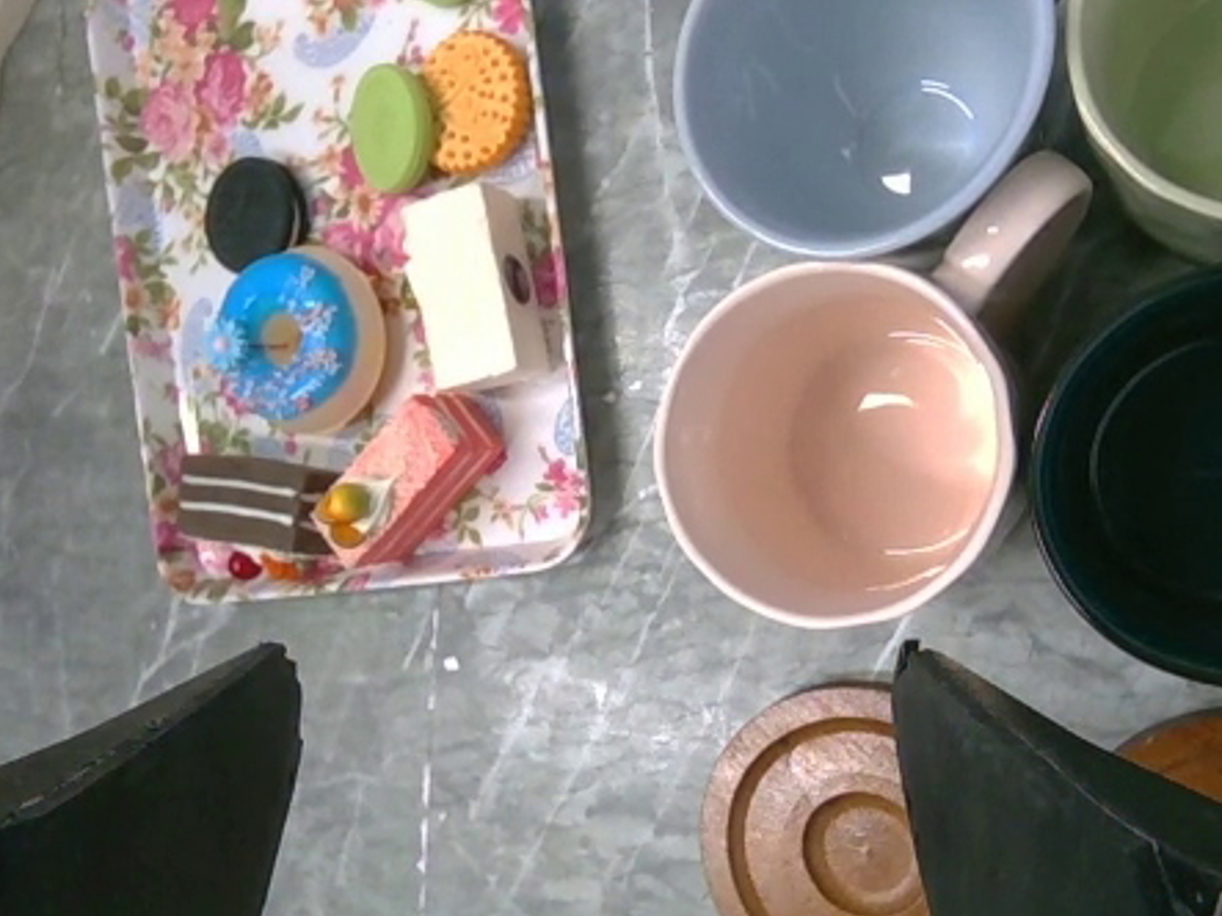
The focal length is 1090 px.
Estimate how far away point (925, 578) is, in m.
0.273
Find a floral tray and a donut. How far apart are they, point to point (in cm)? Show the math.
Floral tray: pixel (235, 28), depth: about 43.8 cm
Donut: pixel (296, 332), depth: about 39.4 cm
Gap in the image plane: about 13.8 cm
Depth gap = 43.8 - 39.4 = 4.4 cm
Distance = sqrt(gap in the image plane^2 + depth gap^2) = sqrt(13.8^2 + 4.4^2) = 14.5 cm
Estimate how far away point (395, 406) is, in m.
0.414
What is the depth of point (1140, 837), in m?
0.081
